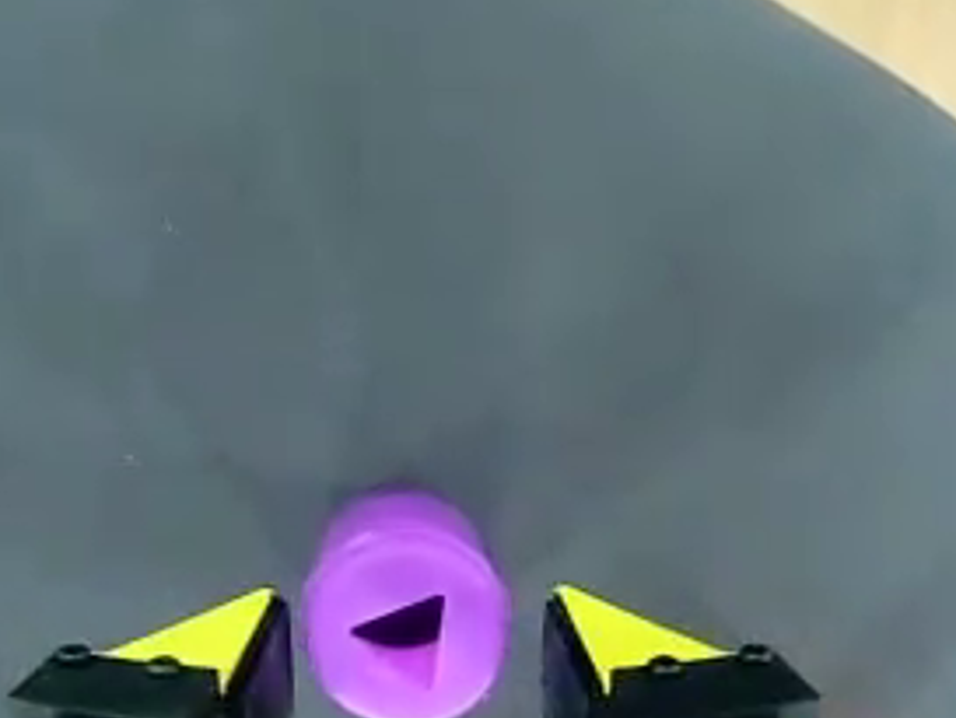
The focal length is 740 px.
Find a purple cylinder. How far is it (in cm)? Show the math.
Pixel: (407, 600)
Opposite edges: (302, 609), (509, 609)
Apparent span = 509 - 302 = 207 px
Physical span ~ 3.0 cm
Depth = focal length * physical span / apparent span = 740 * 3.0 / 207 = 10.7 cm
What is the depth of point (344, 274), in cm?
15.9
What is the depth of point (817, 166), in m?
0.169
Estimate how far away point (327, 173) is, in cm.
16.2
